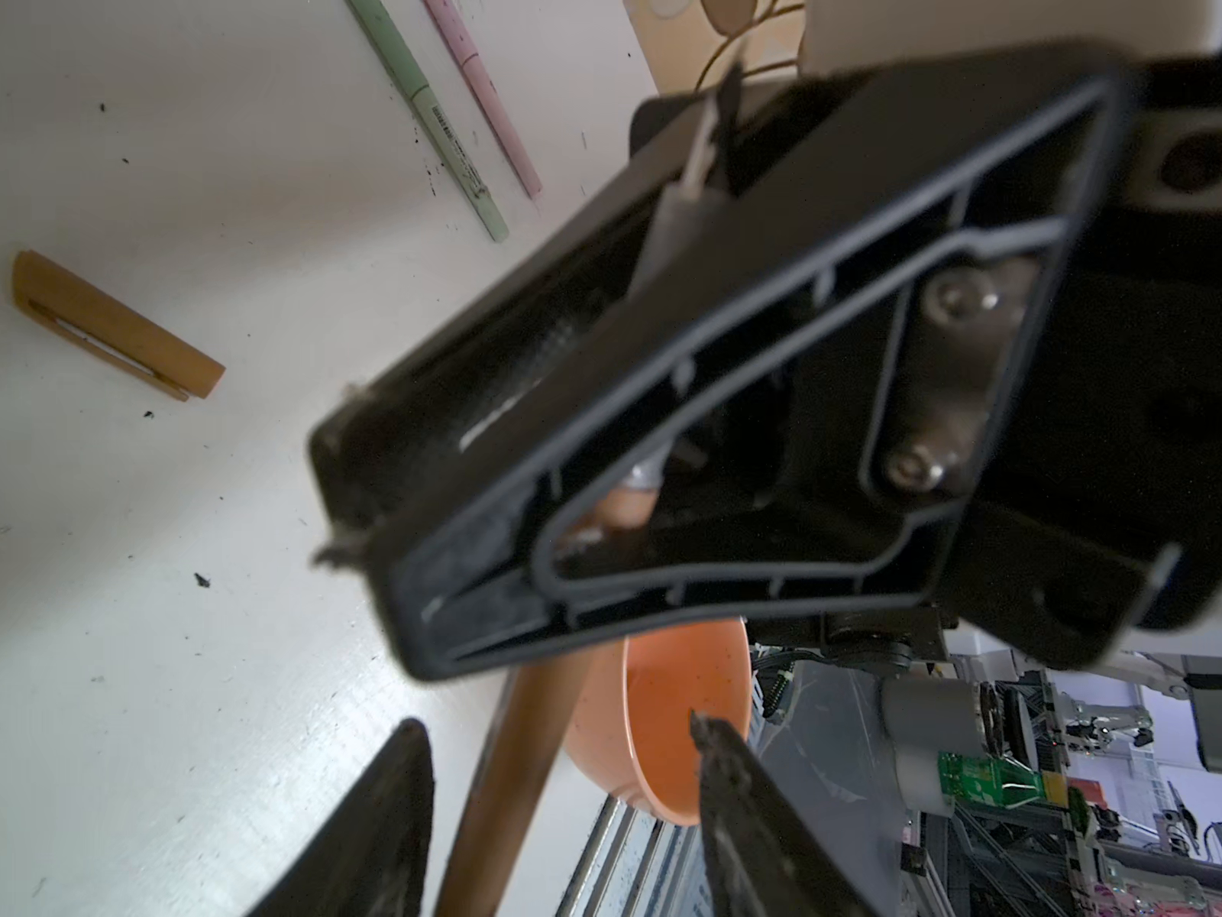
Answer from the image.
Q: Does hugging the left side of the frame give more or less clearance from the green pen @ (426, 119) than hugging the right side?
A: less
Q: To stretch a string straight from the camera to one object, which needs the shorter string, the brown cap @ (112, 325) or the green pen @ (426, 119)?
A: the brown cap
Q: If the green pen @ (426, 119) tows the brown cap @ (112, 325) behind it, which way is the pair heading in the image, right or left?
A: right
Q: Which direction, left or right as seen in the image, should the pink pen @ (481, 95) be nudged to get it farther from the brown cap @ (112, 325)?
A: right
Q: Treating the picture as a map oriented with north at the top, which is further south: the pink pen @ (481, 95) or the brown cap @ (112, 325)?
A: the brown cap
